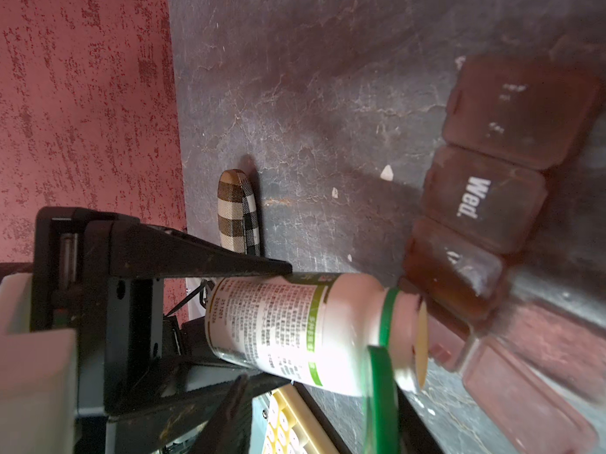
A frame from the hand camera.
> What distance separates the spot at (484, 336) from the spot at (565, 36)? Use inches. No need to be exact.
4
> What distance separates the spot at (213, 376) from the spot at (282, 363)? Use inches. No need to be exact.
2
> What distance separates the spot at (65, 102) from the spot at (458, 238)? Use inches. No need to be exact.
25
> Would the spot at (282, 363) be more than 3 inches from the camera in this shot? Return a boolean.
True
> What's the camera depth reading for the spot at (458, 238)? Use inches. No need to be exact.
4
